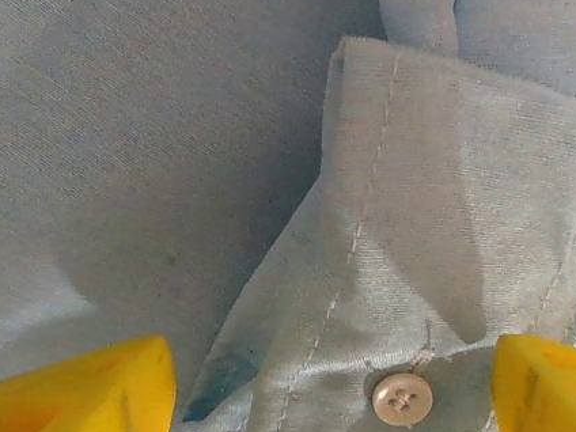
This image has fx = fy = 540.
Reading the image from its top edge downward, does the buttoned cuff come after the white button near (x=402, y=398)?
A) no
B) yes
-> A
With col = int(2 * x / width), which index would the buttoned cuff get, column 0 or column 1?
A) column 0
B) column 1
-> B
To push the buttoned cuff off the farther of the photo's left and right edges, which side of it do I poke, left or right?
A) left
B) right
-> B
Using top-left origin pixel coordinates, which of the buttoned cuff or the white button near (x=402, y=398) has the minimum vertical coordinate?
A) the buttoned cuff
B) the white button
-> A
